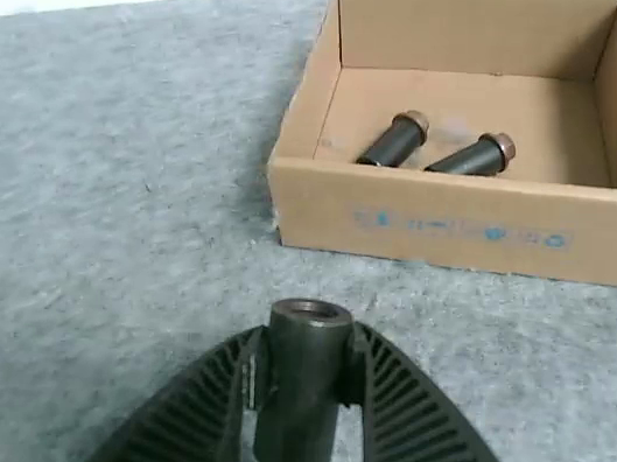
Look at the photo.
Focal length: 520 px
Q1. Camera-to-cardboard box at (x=475, y=236) range? Answer in a sentence.
A1. The distance from the camera to the cardboard box at (x=475, y=236) is 202 mm.

Q2. Camera-to-surface at (x=158, y=125) range? Answer in a sentence.
A2. The distance from the camera to the surface at (x=158, y=125) is 309 mm.

Q3. Camera-to-surface at (x=472, y=460) range? Answer in a sentence.
A3. The distance from the camera to the surface at (x=472, y=460) is 82 mm.

Q4. Camera-to-surface at (x=385, y=90) range? Answer in a sentence.
A4. The distance from the camera to the surface at (x=385, y=90) is 308 mm.

Q5. Camera-to-surface at (x=236, y=105) range? Answer in a sentence.
A5. The distance from the camera to the surface at (x=236, y=105) is 316 mm.

